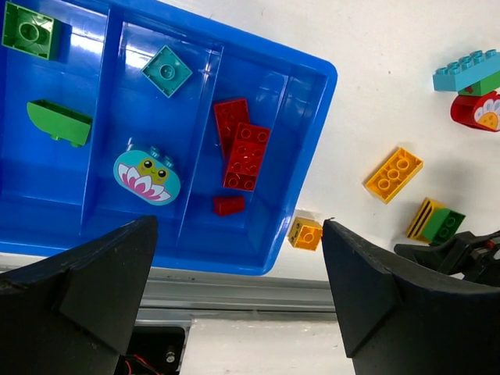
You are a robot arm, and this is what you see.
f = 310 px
Measuring x from the photo's centre, increasing to the left, is the yellow brick near <401, 167>'s horizontal error positive or negative?
negative
If a robot wrongly reported which side of the small green plastic brick near <445, 222> the square green brick near <32, 33> is on, what did it report, left or right?
right
Suppose someone stood far beyond both objects, looking straight back toward the camera. Which would be farther from them, the small green plastic brick near <445, 222> or the square green brick near <32, 33>?
the square green brick
Turn this picture upside down. Is the yellow brick near <401, 167> then on the left or right of the square green brick near <32, 33>?
left
Pulled directly away from the camera, would the small green plastic brick near <445, 222> lead the way ahead of the square green brick near <32, 33>?
yes
